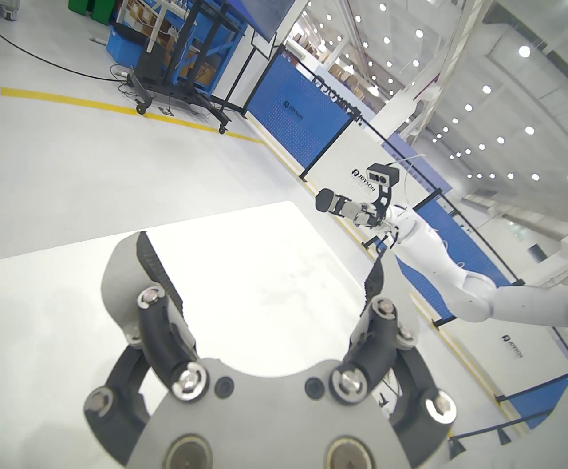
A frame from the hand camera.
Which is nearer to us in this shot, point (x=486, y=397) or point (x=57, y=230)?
point (x=57, y=230)
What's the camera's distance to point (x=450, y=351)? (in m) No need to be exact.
2.6
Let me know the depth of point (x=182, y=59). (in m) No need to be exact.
2.0
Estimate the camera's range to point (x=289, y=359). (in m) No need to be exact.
0.4
